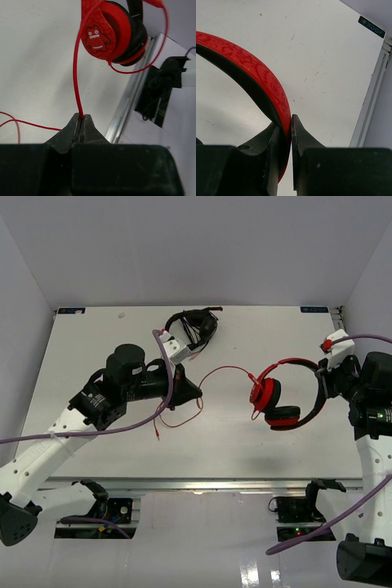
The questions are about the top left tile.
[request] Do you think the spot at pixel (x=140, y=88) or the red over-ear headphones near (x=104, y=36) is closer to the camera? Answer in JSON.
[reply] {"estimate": "red over-ear headphones near (x=104, y=36)"}
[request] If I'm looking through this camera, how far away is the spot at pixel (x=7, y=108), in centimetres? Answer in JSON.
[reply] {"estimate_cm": 38.8}
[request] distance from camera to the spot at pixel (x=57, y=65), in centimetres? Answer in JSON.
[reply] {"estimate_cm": 47.8}
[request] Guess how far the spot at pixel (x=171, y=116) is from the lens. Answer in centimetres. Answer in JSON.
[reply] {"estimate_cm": 57.3}
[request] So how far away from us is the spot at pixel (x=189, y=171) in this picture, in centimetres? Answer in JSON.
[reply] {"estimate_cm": 51.9}
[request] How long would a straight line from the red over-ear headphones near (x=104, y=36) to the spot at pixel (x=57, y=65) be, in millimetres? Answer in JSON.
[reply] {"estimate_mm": 278}
